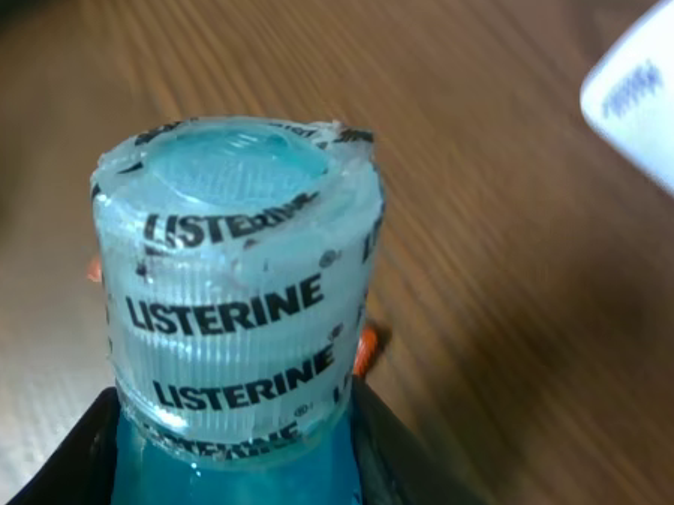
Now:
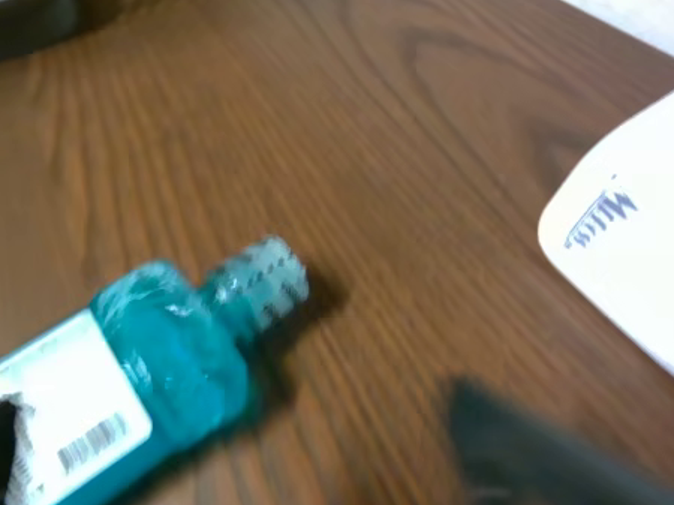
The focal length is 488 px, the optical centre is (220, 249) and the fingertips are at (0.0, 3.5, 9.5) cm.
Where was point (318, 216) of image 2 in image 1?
[390, 111]
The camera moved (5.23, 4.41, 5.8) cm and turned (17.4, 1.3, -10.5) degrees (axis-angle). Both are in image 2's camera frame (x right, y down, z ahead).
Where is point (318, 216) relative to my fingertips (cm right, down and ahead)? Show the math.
Match in image 1: (390, 111)
Lens distortion: small
Without the rotation = (390, 111) rotated by (-17.4, -1.3, 10.5) degrees = (381, 293)
Parallax in y = 293 − 216 = 77 px
Pixels from centre = 293 − 249 = 44 px
Depth = (focal length × move down − pixels from centre × move ahead) / parallax = (488 × 4.41 − 44 × 5.8) / 77 = (2152.08 − 255.2) / 77 = 1896.88 / 77 = 24.6 cm
Right of the camera = (x − centre x) × depth / focal length = (318 − 220) × 24.6 / 488 = 4.9 cm
Down from the camera = (y − centre y) × depth / focal length = (216 − 249) × 24.6 / 488 = -1.7 cm
Offset = (right, down, depth) − fingertips = (4.9, -1.7, 24.6) − (0.0, 3.5, 9.5) = (4.9, -5.2, 15.1) cm
Is that point where the fingertips would close? no
